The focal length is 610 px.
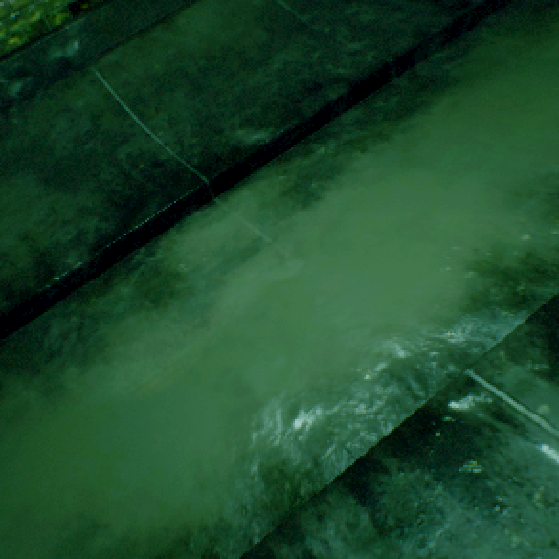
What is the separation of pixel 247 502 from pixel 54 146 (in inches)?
95.6

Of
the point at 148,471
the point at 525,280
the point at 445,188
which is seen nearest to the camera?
the point at 148,471

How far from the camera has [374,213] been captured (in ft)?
9.06

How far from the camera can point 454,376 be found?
210 cm

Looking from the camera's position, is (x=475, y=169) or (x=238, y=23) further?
(x=238, y=23)

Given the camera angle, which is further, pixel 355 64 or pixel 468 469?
pixel 355 64

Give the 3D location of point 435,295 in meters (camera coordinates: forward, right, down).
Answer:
(2.36, 0.57, 0.05)

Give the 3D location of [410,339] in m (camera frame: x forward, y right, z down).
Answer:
(2.25, 0.46, 0.21)

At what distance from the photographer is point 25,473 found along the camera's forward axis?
2268mm

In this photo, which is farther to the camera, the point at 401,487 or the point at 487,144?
the point at 487,144

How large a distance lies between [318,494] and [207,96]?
2.52m

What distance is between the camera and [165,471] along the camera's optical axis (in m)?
2.13

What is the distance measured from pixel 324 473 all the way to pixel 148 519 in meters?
0.60

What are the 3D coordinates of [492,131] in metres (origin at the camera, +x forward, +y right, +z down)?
(2.94, 0.99, -0.70)

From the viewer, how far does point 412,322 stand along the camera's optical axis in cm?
230

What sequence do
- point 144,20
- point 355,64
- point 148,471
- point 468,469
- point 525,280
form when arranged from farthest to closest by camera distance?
1. point 144,20
2. point 355,64
3. point 525,280
4. point 148,471
5. point 468,469

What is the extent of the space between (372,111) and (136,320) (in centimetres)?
170

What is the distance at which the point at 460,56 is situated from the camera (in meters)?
3.48

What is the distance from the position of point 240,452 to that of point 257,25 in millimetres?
2818

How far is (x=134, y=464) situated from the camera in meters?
2.18

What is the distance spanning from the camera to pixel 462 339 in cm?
219

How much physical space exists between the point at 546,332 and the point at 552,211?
714 mm

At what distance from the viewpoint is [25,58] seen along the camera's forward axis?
3.54 metres
